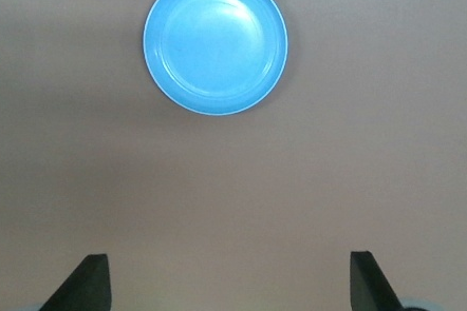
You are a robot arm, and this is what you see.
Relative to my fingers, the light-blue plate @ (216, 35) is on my left.
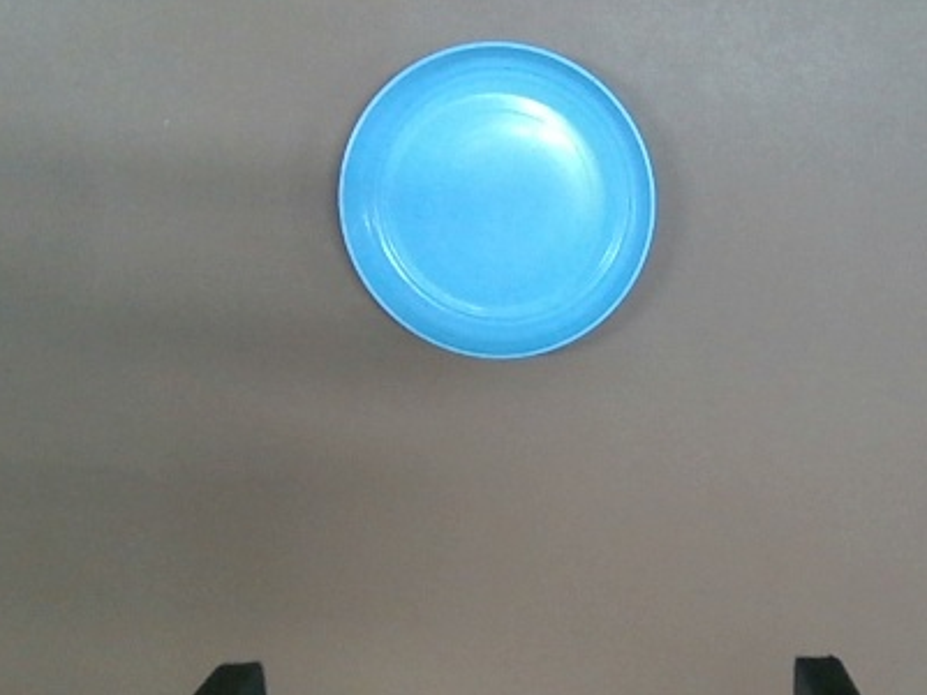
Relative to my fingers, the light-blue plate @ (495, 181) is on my left.
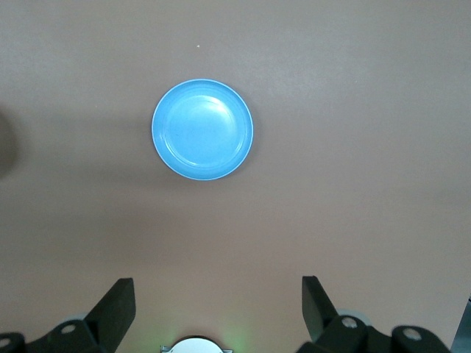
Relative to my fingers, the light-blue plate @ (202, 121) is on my left.
